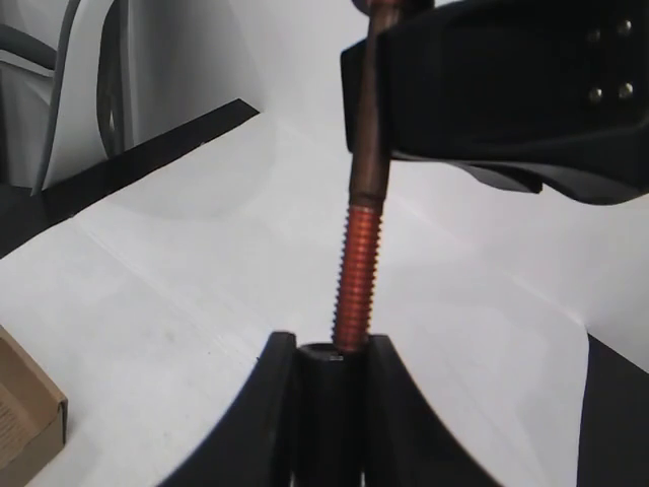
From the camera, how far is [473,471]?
0.219 feet

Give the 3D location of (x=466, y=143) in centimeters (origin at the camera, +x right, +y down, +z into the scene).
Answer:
(2.8, -1.5, 9.8)

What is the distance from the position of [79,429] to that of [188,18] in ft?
1.892

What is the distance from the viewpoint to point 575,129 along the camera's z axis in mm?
96

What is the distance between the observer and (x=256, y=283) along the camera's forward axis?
0.476 metres

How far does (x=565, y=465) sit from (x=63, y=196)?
1.718 feet

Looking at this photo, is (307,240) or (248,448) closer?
(248,448)

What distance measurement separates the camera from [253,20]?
67.2 cm

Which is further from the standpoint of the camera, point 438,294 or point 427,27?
point 438,294

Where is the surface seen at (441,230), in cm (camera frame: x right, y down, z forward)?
(14.7, 1.1, 63.1)

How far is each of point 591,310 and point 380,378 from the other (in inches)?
21.49

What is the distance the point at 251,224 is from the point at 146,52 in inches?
15.73

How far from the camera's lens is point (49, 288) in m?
0.419

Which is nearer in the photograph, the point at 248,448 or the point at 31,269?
the point at 248,448

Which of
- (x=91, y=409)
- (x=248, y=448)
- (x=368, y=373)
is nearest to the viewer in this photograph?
(x=248, y=448)

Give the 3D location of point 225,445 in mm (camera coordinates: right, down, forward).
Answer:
(-15, 33, 74)

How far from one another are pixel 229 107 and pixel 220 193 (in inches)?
8.61

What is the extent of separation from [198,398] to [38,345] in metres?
0.126

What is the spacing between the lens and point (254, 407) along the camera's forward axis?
0.275 ft

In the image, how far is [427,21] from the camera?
95 millimetres

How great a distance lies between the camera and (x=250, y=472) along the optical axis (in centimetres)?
6.9

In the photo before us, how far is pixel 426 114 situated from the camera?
99 millimetres

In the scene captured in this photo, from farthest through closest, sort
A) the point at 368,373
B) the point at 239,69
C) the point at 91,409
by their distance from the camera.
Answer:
1. the point at 239,69
2. the point at 91,409
3. the point at 368,373
